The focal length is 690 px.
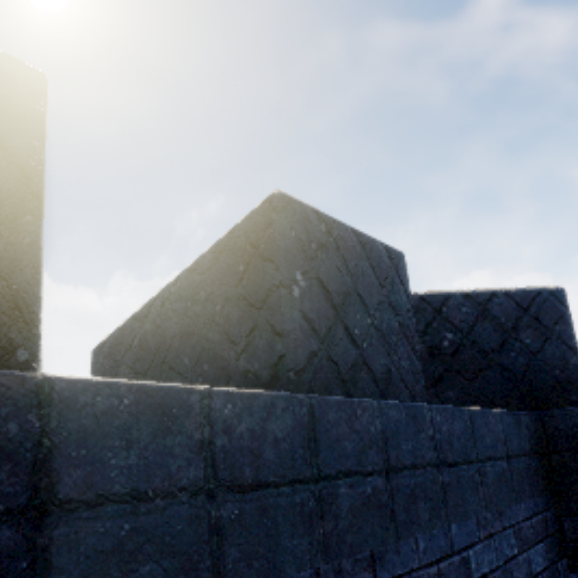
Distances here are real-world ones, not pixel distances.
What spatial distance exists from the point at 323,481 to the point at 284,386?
609 millimetres

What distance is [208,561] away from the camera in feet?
5.97

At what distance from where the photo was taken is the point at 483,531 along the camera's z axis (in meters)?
3.46

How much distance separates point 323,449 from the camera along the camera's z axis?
2384 mm

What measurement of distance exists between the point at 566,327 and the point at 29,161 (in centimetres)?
453

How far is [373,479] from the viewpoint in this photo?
2.63 m

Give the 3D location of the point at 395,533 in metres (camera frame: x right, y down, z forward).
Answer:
(0.41, 0.92, 2.68)

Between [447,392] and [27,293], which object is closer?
[27,293]

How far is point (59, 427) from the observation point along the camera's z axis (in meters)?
1.53

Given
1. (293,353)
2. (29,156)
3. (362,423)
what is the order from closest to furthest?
(29,156) → (362,423) → (293,353)

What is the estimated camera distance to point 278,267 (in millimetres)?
3012

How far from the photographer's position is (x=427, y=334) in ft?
16.8

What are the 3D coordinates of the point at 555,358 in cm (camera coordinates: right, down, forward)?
(206, 53, 527)

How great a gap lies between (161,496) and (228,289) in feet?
4.91

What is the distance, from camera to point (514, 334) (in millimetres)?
5263

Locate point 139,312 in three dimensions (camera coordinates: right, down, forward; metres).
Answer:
(-0.71, 0.11, 3.43)

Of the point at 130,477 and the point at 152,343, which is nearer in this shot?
the point at 130,477

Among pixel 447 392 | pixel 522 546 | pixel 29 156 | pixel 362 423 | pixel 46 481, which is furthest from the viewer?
pixel 447 392

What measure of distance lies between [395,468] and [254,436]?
3.04 ft

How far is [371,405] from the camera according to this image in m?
2.74

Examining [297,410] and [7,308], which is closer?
[7,308]

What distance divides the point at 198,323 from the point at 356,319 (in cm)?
77

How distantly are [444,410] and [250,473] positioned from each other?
1600 millimetres
